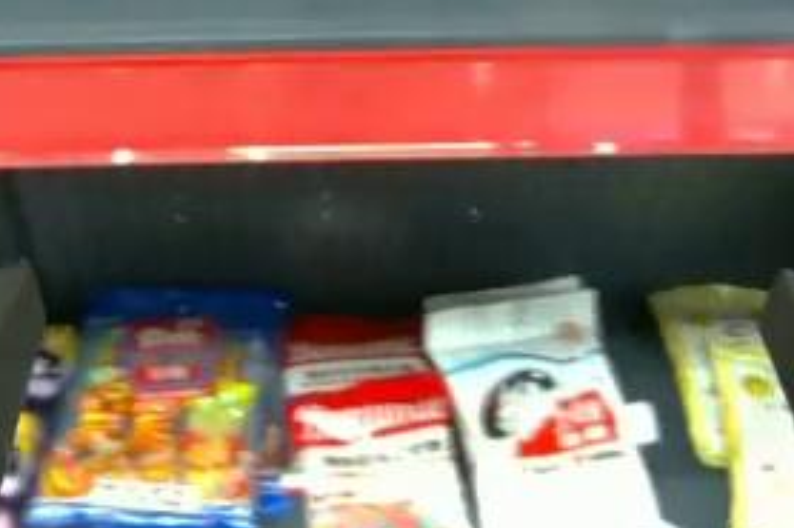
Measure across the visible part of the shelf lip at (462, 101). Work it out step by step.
True size ≈ 3.9 cm
Edges: (462, 51), (464, 156)
Size in the image = √((464 − 462)² + (156 − 51)²) = 105 px
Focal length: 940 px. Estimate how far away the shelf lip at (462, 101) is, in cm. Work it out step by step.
Distance = focal length × true size ÷ size in the image = 940 × 3.9 ÷ 105 = 34.9 cm
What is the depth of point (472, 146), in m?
0.35
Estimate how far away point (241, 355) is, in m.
0.75
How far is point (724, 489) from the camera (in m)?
0.70
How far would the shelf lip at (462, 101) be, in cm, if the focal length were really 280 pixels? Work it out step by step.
Distance = focal length × true size ÷ size in the image = 280 × 3.9 ÷ 105 = 10.4 cm
